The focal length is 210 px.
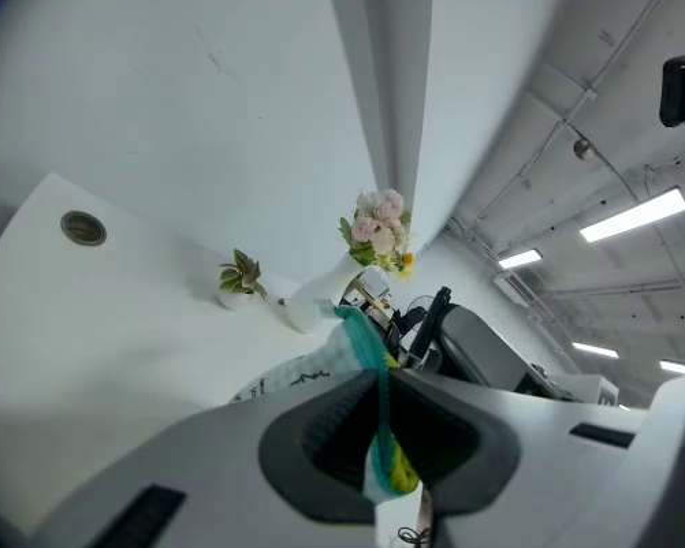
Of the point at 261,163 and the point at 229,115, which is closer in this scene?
the point at 229,115

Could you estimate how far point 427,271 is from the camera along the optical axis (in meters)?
4.781

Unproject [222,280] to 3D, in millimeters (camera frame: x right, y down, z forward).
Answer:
(-176, 10, 290)

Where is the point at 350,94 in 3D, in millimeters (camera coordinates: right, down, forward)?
(4, -549, 517)

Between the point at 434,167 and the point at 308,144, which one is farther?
the point at 434,167

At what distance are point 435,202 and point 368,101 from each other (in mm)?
1473

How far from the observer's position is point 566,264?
226.7 cm

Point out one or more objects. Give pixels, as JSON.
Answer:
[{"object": "pouch", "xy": [291, 377]}]

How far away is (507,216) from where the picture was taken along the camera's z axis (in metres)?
2.812

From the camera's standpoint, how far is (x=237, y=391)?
0.722 feet

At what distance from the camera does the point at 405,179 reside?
1.096 meters

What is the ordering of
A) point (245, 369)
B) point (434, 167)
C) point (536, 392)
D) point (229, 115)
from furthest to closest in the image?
point (434, 167) > point (229, 115) > point (245, 369) > point (536, 392)

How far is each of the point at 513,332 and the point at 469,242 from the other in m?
2.571

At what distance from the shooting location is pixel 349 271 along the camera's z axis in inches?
17.64

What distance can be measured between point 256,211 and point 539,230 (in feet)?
12.754

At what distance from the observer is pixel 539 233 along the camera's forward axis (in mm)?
2427

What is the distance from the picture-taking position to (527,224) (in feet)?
8.373

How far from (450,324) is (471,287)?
5290 millimetres
